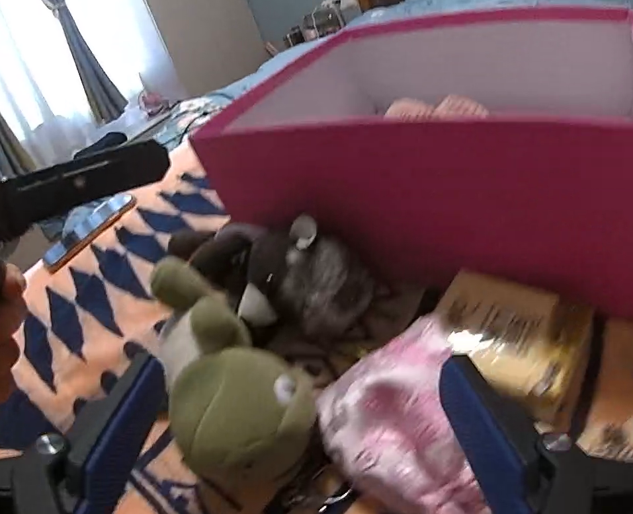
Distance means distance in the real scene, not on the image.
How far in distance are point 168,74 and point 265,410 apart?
8.841ft

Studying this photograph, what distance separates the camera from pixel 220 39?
2502 millimetres

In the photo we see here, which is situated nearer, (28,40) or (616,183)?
(616,183)

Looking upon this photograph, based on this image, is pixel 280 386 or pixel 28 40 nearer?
pixel 280 386

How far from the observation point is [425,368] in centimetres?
14.8

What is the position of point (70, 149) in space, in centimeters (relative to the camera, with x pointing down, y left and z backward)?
(-69.0, 157.0, -219.6)

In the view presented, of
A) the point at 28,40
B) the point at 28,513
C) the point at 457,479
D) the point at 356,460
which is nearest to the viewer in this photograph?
the point at 28,513

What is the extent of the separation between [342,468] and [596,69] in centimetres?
36.4

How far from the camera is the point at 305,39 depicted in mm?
2350

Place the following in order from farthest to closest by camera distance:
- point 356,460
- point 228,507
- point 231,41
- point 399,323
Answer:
point 231,41
point 399,323
point 228,507
point 356,460

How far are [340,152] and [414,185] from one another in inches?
1.54

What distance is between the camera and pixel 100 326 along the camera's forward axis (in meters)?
0.303

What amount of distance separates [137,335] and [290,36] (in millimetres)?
2600

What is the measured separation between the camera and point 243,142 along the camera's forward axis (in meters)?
0.222

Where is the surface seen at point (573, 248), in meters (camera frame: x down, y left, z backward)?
(-0.003, -0.115, -0.155)

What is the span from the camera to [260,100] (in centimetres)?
30.1

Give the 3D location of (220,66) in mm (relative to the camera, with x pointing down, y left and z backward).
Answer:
(-1330, 658, -2555)

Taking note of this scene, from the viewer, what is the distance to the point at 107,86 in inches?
86.50

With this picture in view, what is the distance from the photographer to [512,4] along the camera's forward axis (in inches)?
45.23

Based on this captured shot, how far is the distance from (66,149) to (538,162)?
2716mm

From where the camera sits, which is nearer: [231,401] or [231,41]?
[231,401]

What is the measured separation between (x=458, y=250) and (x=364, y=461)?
4.41 inches

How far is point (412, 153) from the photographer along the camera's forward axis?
0.170 metres
